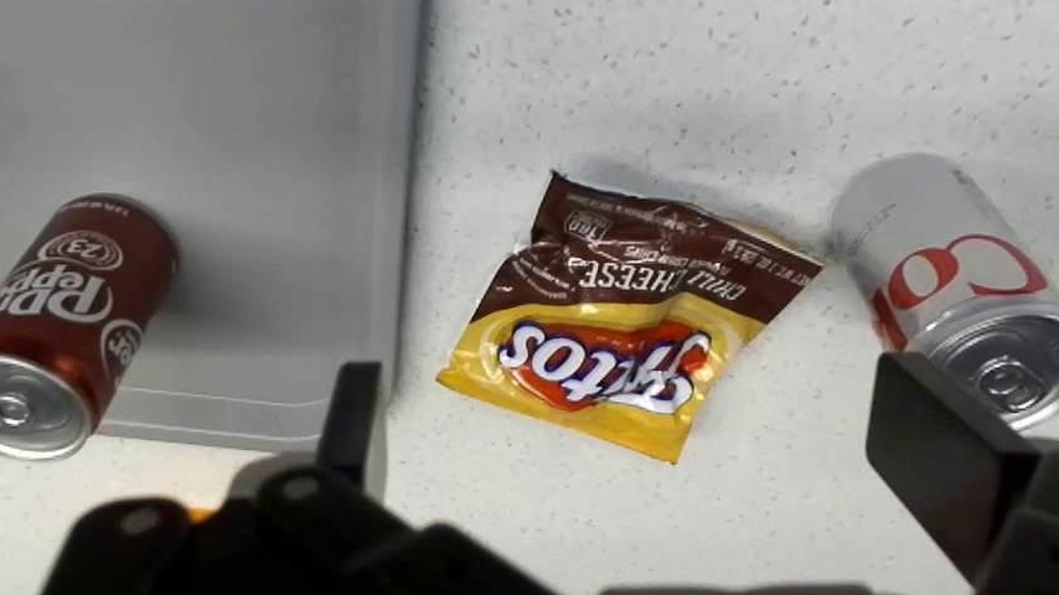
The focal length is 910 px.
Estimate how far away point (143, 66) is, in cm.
35.3
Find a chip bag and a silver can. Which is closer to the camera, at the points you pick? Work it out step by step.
Chip bag: at (636, 312), depth: about 37.5 cm
Silver can: at (952, 283), depth: about 29.3 cm
Comparison: 29.3 < 37.5
Closer to the camera: silver can
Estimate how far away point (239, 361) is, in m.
0.445
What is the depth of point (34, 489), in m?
0.518
